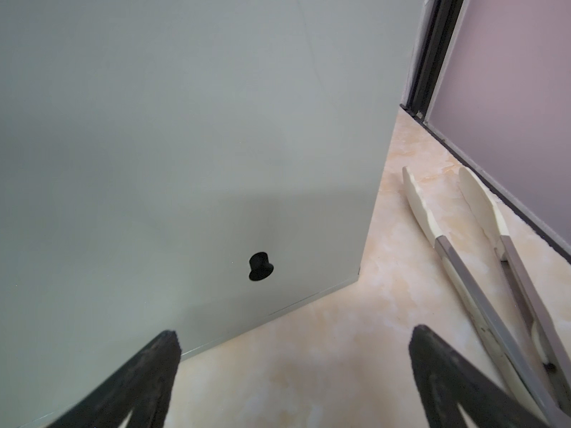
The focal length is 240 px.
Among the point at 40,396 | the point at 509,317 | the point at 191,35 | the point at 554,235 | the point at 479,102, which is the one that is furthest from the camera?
the point at 479,102

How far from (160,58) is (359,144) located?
8.1cm

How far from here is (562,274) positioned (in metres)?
0.189

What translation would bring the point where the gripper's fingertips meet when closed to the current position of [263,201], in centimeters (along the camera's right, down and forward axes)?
(-1.2, -5.2, 1.1)

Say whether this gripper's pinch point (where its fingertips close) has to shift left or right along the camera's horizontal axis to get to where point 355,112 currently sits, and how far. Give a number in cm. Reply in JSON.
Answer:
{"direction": "right", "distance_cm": 2.7}

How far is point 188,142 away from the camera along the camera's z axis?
0.080 meters

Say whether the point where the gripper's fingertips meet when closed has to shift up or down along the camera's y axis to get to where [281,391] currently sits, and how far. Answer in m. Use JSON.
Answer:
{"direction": "down", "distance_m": 0.058}

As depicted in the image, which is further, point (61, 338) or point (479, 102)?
point (479, 102)

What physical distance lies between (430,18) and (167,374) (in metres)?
0.522

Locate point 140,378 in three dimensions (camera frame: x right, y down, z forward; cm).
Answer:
(-4.4, 4.6, 7.6)

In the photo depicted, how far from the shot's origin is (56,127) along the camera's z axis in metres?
0.065

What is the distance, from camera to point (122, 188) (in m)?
0.081

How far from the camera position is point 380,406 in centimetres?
14.7

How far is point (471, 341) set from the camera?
0.165m

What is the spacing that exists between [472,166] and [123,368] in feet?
1.489

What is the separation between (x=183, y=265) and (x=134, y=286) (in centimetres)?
2.2

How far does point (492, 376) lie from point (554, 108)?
280 mm

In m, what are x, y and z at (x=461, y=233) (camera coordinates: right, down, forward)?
(0.164, 0.016, 0.220)

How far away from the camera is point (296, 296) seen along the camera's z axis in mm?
175

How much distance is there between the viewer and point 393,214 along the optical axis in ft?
0.800

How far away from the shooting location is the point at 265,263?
13.6 centimetres

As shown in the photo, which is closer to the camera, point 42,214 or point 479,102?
point 42,214

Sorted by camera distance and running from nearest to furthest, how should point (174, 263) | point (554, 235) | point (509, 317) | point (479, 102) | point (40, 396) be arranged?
1. point (174, 263)
2. point (40, 396)
3. point (509, 317)
4. point (554, 235)
5. point (479, 102)

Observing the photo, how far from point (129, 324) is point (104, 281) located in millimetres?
35

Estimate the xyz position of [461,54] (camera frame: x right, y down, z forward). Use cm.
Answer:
(27.4, -23.2, 35.5)

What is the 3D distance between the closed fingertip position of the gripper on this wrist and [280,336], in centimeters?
8.9
